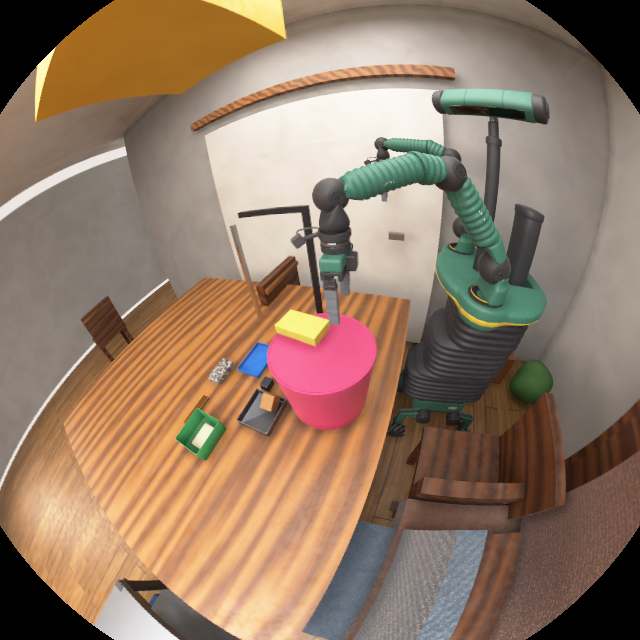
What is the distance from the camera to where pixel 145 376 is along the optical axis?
998 millimetres

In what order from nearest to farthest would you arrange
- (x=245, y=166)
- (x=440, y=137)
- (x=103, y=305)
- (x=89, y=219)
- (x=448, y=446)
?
(x=448, y=446) < (x=440, y=137) < (x=245, y=166) < (x=103, y=305) < (x=89, y=219)

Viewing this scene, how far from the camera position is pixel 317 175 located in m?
1.306

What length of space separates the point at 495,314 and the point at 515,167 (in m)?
1.123

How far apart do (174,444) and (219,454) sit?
0.736 ft

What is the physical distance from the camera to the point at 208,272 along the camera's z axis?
242.6 cm

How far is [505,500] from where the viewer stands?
43.4 cm

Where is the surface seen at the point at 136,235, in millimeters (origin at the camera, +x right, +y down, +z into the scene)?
(-3364, -1549, 3057)

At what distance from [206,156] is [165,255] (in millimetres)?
1664

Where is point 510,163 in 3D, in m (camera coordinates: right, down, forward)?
(1.127, -0.925, 0.789)

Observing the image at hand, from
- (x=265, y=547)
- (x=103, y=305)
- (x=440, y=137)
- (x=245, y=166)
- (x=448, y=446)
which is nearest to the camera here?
(x=265, y=547)

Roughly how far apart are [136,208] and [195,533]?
4.704m

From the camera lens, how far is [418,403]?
46.67 inches

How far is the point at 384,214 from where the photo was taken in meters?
1.324

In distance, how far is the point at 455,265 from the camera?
2.532 ft

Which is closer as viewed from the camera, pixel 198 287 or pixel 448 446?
pixel 448 446

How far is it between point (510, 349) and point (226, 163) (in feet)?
7.176

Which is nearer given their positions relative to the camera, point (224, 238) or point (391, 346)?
point (391, 346)

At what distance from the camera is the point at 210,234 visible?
2.042 m

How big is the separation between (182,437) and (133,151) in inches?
126.73

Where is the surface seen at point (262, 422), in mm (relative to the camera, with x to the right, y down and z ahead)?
(-214, 381, 776)

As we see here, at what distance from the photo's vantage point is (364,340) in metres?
0.669

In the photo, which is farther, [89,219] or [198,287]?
[89,219]
